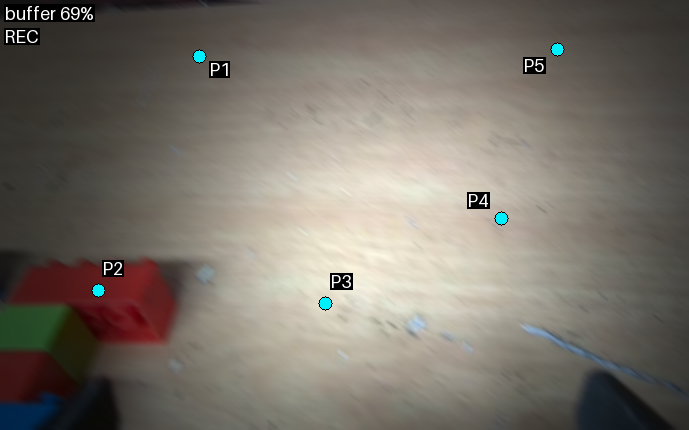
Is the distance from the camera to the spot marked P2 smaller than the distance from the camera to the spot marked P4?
yes
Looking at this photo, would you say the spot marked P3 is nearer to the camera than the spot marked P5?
yes
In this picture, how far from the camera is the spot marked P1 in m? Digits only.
0.402
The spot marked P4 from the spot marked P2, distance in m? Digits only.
0.194
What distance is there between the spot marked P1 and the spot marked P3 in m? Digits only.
0.263
